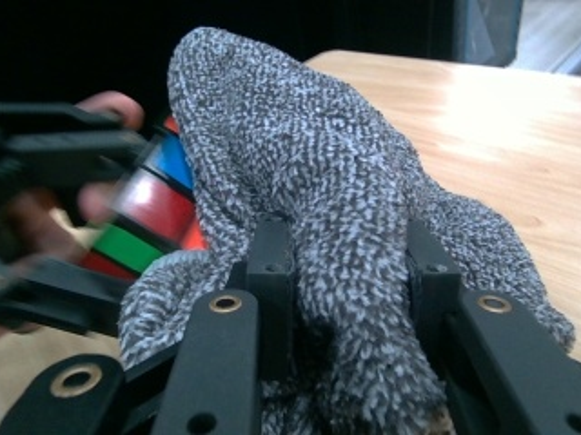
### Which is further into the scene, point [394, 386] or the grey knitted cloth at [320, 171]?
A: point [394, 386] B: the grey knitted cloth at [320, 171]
B: the grey knitted cloth at [320, 171]

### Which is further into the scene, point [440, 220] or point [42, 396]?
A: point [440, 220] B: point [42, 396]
A: point [440, 220]

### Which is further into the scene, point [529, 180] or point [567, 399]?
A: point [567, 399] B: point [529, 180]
B: point [529, 180]

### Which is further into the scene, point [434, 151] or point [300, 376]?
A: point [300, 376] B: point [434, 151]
B: point [434, 151]

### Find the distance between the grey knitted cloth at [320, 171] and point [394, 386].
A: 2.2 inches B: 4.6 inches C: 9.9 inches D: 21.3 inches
A: 2.2 inches

